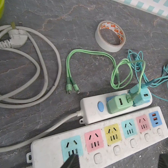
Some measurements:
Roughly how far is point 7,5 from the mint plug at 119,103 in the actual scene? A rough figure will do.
Somewhere around 33cm.
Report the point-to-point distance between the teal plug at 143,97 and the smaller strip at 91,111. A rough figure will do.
Approximately 11cm.
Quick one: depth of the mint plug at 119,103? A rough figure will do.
Estimated at 26cm.
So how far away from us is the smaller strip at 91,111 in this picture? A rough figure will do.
That's 29cm.
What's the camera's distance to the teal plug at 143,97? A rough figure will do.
About 28cm.
